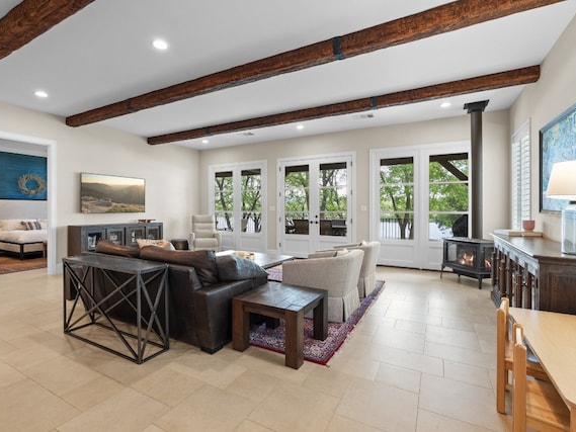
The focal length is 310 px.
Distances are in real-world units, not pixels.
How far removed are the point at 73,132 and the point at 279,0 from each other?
16.8 feet

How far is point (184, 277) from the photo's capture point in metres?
2.52

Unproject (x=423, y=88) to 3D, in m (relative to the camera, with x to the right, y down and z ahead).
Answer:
(1.84, -1.73, 4.20)

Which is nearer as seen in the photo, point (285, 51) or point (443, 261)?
point (285, 51)

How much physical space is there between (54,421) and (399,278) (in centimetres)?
474

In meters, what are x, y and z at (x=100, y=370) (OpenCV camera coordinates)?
(-1.38, 1.14, 2.23)

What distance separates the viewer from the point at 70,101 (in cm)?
475

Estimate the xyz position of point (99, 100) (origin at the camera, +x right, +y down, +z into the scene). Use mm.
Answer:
(-2935, -1797, 4729)

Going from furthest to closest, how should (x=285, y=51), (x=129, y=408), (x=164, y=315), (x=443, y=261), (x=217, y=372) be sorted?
(x=443, y=261), (x=285, y=51), (x=164, y=315), (x=217, y=372), (x=129, y=408)

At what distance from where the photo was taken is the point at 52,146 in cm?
542

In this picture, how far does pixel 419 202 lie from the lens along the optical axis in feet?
19.2

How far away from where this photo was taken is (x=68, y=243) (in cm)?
560

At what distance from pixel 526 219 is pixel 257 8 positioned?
4203mm

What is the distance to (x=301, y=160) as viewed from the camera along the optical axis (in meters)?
7.10

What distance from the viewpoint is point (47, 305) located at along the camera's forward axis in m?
3.69

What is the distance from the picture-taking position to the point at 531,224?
3.56 metres

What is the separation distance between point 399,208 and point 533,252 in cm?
388

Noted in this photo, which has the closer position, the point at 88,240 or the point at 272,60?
the point at 272,60

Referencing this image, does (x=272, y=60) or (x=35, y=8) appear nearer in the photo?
(x=35, y=8)

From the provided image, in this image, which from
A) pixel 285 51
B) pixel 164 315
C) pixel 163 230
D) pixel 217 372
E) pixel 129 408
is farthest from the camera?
pixel 163 230

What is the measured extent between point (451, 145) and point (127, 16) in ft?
17.2

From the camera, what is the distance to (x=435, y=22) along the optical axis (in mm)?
2511

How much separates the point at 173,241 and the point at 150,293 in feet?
14.6
